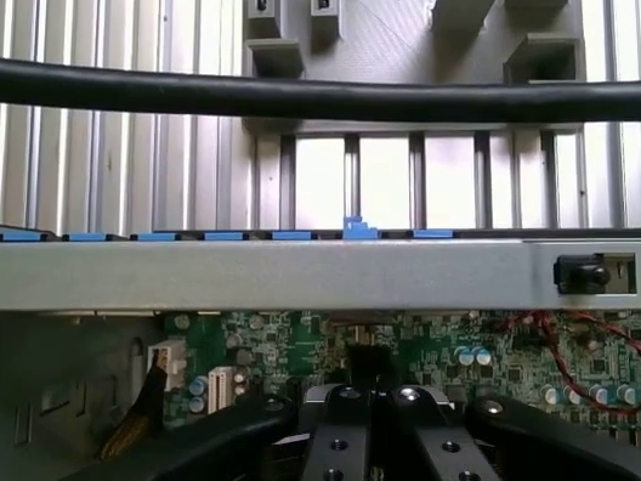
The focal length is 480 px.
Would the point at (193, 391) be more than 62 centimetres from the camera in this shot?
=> Nope.
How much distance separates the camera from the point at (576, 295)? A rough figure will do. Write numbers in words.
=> Eleven centimetres.
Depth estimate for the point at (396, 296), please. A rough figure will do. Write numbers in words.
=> Eleven centimetres.
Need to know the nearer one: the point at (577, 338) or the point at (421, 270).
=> The point at (421, 270).
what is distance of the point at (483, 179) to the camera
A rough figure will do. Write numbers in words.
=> Twenty-nine centimetres.
